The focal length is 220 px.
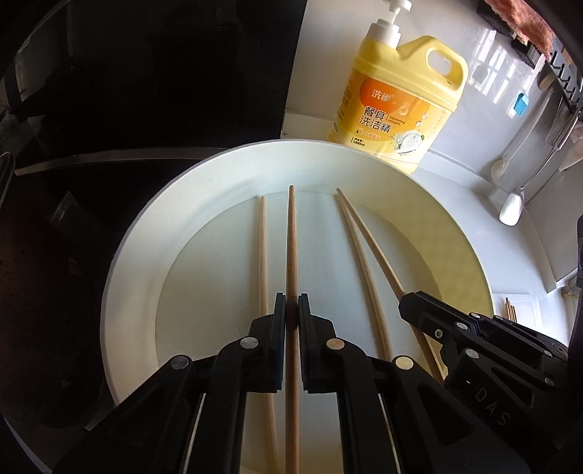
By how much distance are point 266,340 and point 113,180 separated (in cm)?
30.3

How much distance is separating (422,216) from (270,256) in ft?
0.51

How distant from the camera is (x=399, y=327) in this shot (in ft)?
0.55

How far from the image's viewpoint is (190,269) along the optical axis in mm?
163

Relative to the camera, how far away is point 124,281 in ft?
0.34

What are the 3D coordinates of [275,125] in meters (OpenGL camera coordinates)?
(-0.019, 0.139, -0.238)

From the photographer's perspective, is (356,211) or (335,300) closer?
(335,300)

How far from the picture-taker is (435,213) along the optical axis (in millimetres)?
183

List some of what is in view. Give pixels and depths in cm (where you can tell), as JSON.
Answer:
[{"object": "white bowl", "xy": [146, 226], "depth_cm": 12.2}, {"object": "dark stove", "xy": [55, 255]}, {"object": "yellow detergent bottle", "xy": [397, 109], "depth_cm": 19.5}, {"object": "wooden chopstick", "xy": [292, 237], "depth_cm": 16.4}]

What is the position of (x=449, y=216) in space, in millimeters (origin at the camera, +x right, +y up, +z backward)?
(150, 26, -172)

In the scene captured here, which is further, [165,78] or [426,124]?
[426,124]

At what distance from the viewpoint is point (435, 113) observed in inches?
7.50

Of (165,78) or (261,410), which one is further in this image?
(165,78)

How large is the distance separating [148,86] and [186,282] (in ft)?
0.75

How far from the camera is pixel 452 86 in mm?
161

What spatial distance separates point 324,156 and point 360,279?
0.11 metres

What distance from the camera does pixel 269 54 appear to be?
0.526 ft

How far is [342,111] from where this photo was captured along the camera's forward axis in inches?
8.89
